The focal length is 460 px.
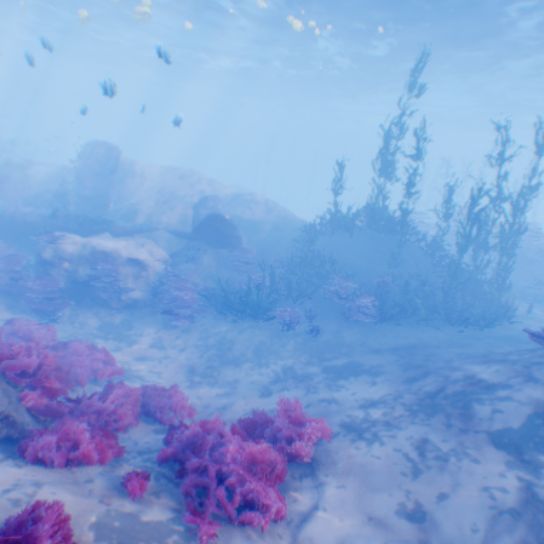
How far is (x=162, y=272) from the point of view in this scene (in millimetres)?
16728

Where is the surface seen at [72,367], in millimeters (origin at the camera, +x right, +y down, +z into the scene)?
(-4210, 2059, 9818)

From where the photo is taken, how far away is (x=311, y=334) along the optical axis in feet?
45.7

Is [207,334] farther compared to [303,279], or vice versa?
[303,279]

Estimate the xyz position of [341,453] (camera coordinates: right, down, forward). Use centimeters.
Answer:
(113, 291, 708)

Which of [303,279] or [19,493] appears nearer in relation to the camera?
[19,493]

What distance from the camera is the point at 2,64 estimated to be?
55649mm

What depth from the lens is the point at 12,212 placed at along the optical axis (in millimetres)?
18688

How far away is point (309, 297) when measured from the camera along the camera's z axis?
15449mm

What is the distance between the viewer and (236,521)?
532 centimetres

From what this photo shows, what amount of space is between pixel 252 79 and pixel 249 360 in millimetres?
43489

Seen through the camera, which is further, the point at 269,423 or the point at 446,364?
the point at 446,364

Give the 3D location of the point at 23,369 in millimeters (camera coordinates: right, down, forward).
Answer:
(-4011, 1602, 7561)

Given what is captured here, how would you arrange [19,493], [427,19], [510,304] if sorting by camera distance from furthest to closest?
1. [427,19]
2. [510,304]
3. [19,493]

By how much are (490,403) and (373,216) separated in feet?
36.8

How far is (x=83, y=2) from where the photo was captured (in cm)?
3271

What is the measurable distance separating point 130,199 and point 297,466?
19288 mm

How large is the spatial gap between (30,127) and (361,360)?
59.5 m

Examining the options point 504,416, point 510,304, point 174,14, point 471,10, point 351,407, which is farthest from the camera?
point 174,14

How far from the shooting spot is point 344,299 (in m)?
15.4

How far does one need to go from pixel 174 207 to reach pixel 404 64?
23618mm

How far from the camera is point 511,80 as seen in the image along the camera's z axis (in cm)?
3280

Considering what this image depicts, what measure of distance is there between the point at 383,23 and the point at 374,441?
84.2ft
